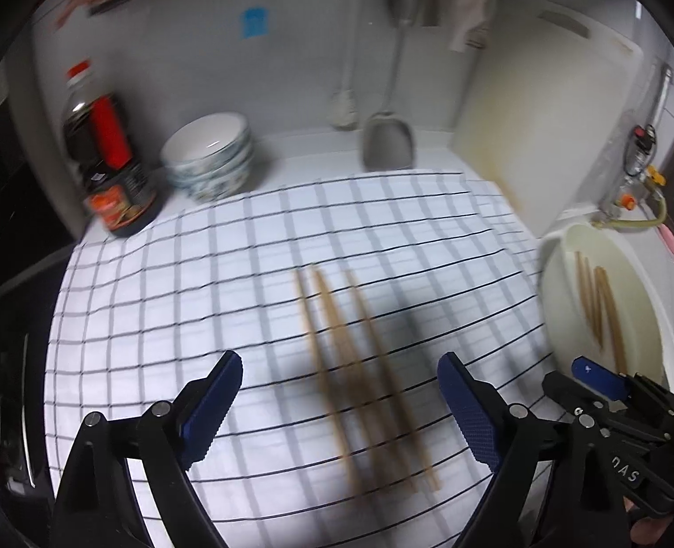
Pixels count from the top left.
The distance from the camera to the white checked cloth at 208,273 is 10.8 inches.
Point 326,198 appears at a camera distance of 13.3 inches.
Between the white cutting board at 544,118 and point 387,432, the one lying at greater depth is the white cutting board at 544,118.
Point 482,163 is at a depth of 16.9 inches.
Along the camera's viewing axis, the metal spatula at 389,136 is 13.9 inches out.
